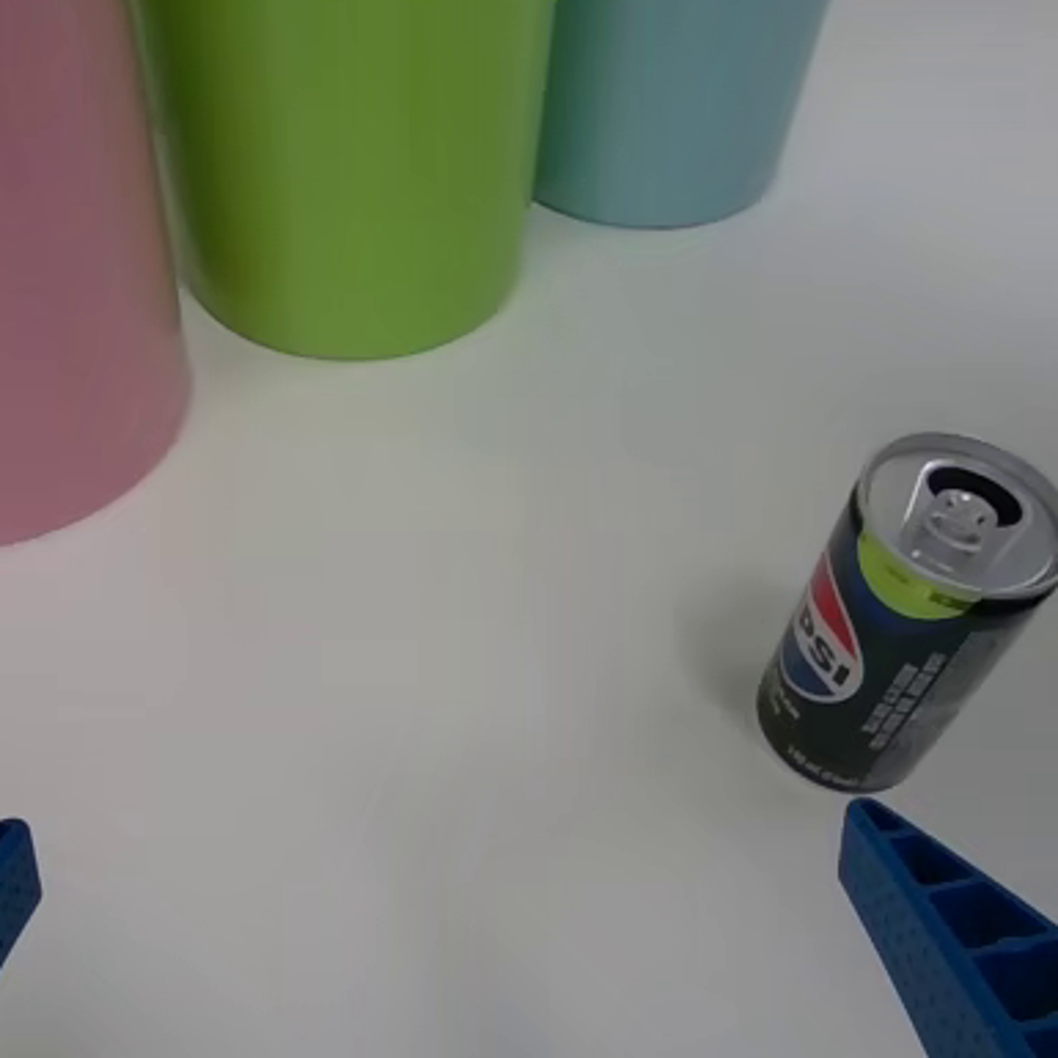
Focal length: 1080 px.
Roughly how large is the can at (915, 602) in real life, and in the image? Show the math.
Real size ≈ 10.8 cm
Edges: (811, 776), (1005, 454)
Size in the image = √((1005 − 811)² + (776 − 454)²) = 376 px
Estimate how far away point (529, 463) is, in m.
0.408
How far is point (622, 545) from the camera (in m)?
0.383
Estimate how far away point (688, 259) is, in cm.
49.1
